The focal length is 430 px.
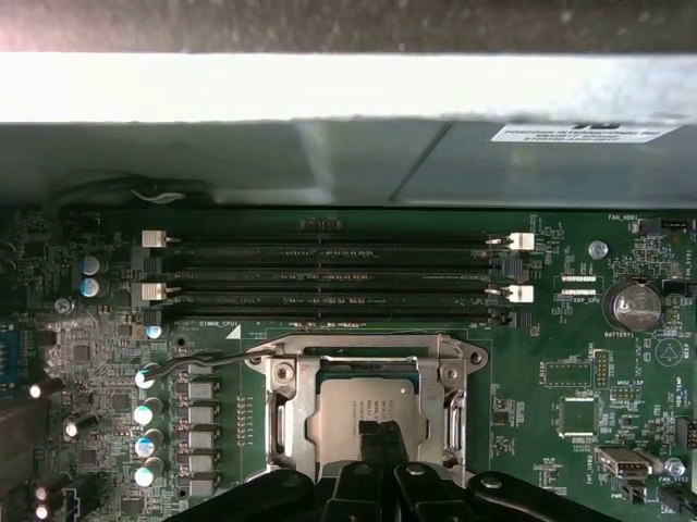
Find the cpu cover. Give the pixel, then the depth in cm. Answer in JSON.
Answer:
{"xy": [288, 414], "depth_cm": 17.7}

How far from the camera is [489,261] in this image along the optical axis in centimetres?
17.9

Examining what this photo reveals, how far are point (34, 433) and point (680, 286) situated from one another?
0.280 meters

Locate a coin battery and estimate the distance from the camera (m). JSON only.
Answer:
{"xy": [632, 306], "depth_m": 0.179}

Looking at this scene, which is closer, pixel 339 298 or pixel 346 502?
pixel 346 502

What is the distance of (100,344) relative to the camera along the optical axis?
18.3 cm

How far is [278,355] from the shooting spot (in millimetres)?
179

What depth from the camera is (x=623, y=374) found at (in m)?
0.185

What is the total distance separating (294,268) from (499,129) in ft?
0.391

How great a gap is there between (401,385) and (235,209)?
101mm

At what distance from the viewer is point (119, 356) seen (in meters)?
0.183

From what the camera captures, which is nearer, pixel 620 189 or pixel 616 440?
pixel 620 189

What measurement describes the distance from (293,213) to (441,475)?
4.55 inches

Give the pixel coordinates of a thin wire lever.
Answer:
[207, 362]

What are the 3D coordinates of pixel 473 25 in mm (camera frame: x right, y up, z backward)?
(10, 19, -34)

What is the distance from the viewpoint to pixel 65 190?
0.450 feet

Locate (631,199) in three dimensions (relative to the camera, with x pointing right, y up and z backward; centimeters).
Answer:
(11.0, 2.6, -16.6)

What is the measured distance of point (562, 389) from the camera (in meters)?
0.185

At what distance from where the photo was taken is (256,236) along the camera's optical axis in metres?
0.182

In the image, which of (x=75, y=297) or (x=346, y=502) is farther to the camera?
(x=75, y=297)
